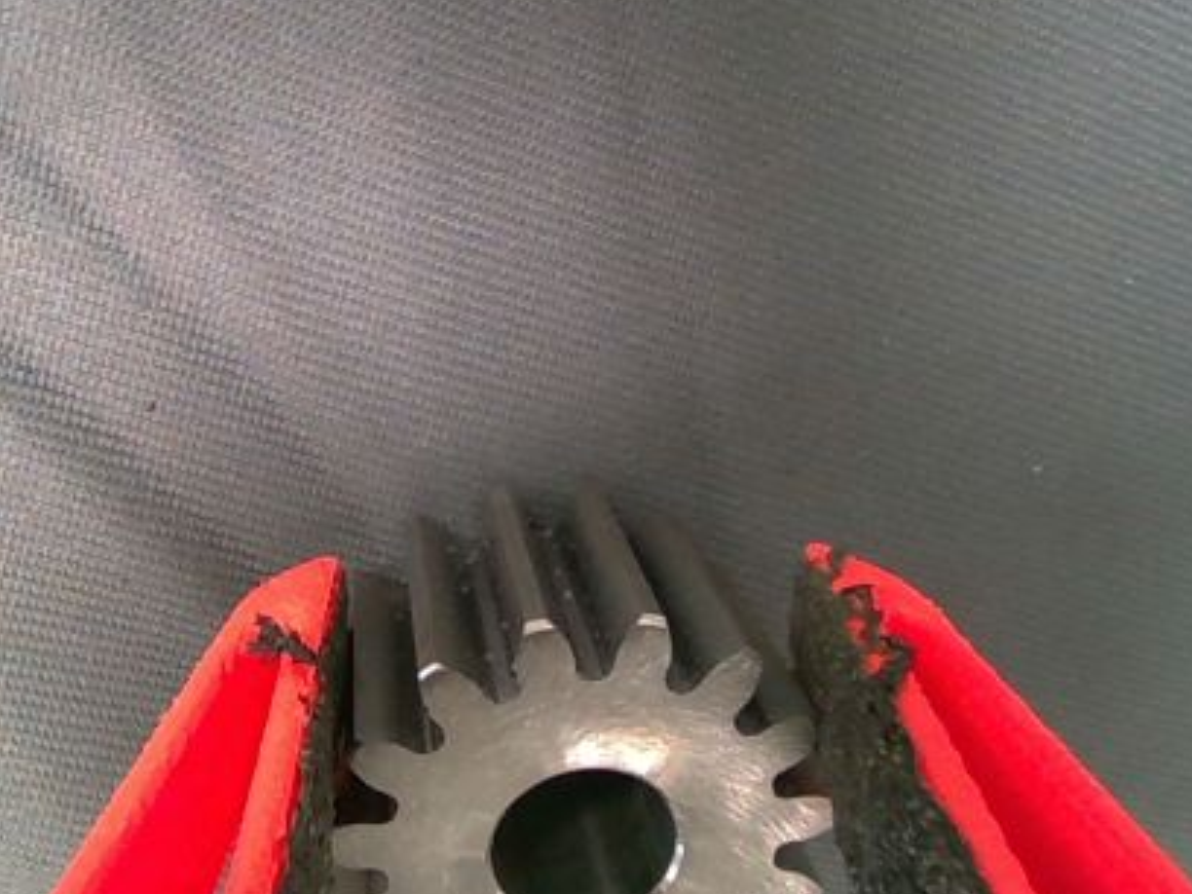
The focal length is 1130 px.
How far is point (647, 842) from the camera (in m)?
0.086
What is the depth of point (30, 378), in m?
0.099
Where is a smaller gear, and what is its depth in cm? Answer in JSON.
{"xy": [577, 793], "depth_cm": 8.9}
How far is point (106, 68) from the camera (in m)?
0.093
